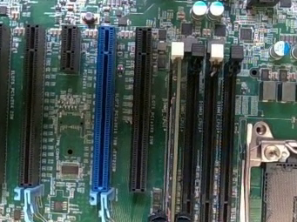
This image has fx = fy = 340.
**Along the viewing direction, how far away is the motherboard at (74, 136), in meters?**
Maybe 0.194m.

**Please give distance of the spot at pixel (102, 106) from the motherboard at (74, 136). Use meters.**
Roughly 0.025m.

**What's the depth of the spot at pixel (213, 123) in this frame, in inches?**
Somewhere near 7.5in.

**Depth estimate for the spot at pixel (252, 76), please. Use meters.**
Approximately 0.195m.

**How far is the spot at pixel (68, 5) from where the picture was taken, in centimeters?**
About 19.9cm from the camera.

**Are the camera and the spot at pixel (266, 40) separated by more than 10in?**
no

